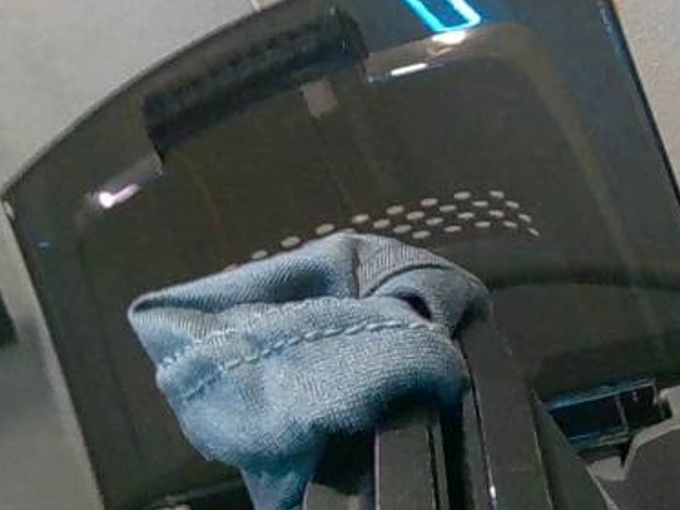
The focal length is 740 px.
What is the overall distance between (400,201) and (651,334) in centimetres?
15.9

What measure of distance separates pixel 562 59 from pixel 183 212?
0.814 feet

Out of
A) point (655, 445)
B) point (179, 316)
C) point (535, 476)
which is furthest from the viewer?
point (655, 445)

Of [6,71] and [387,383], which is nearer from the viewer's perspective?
[387,383]

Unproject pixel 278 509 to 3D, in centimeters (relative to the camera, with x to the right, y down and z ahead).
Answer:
(-0.7, 2.8, 8.2)

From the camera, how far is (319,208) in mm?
449

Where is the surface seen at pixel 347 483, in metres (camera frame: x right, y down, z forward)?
(0.001, 0.023, 0.077)

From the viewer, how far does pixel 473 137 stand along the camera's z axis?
0.42 metres

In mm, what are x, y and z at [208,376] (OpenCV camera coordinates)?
(-16, 14, 89)

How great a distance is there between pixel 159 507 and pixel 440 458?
470 millimetres

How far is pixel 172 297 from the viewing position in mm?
103

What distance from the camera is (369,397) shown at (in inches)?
3.10

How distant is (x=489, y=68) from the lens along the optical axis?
409mm

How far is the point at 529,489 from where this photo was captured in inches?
2.75

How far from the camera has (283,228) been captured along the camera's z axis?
1.502 feet

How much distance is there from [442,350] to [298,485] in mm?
21

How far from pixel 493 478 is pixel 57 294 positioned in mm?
488

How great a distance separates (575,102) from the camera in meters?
0.41

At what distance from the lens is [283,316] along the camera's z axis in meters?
0.09

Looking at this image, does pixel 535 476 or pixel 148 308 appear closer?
pixel 535 476

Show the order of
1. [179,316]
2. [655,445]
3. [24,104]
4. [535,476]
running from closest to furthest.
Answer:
[535,476] < [179,316] < [655,445] < [24,104]

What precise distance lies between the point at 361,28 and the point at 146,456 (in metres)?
0.32

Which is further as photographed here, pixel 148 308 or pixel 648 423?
pixel 648 423
